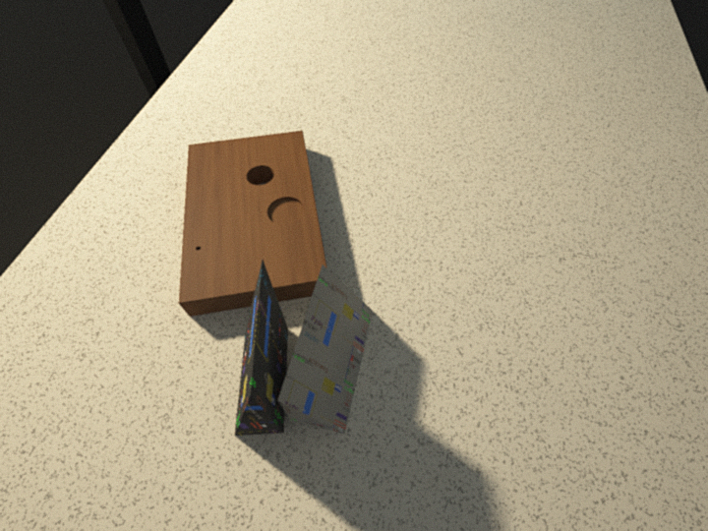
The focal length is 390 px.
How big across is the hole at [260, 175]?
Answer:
About 27 mm
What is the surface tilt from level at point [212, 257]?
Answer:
About 0°
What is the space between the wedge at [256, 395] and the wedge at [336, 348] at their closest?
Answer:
About 5 mm
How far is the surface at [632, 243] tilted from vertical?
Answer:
About 90°
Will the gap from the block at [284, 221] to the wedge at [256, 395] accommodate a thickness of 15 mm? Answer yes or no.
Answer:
Yes
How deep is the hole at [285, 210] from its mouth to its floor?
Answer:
About 4 mm
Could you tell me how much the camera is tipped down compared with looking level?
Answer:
About 57°
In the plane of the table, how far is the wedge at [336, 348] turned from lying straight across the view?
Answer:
About 77°
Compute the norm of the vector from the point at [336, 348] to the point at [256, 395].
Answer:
About 92 mm
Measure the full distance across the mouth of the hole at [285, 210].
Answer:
About 34 mm
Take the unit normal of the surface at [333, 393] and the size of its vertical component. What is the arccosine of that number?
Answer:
About 56°
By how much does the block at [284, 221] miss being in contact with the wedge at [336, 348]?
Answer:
About 7 mm
